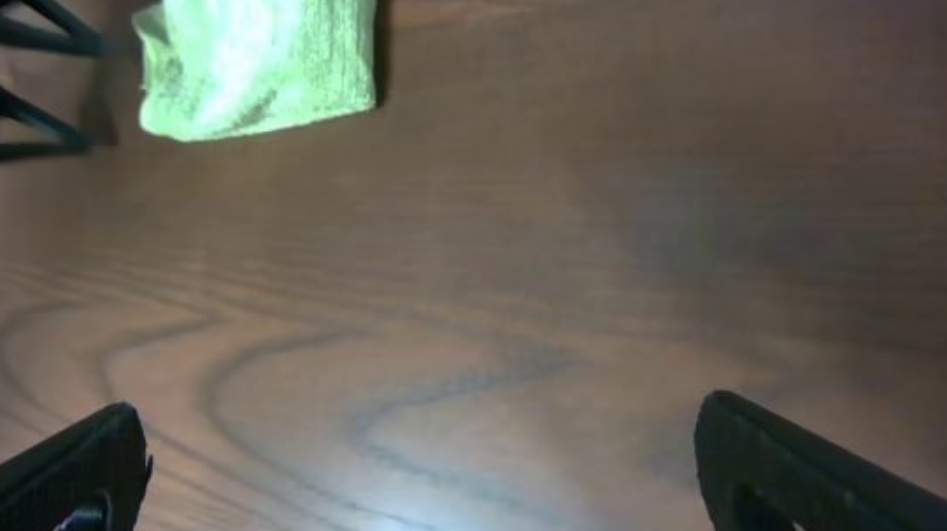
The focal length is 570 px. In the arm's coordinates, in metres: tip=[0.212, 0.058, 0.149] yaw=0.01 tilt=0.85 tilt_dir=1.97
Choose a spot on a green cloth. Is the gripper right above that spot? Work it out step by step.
Green cloth: pixel (258, 28)
Where the gripper would land: (564, 440)
Gap right in the image ≈ -0.152 m
Gap up in the image ≈ 0.228 m
Image right, in the arm's axes = (cos(yaw), sin(yaw)) = (cos(0.01), sin(0.01)) = (1.000, 0.010)
Image up, in the arm's axes = (-sin(yaw), cos(yaw)) = (-0.010, 1.000)
Move = gap right × image right + gap up × image up = -0.152 × (1.000, 0.010) + 0.228 × (-0.010, 1.000) = (-0.154, 0.226) m
Goal = tip + move = (0.212, 0.058) + (-0.154, 0.226) = (0.058, 0.284) m
Distance to move = √((-0.154)² + 0.226²) = 0.273 m
Lined up (within 0.02 m)? 0.273 ≥ 0.02, so no
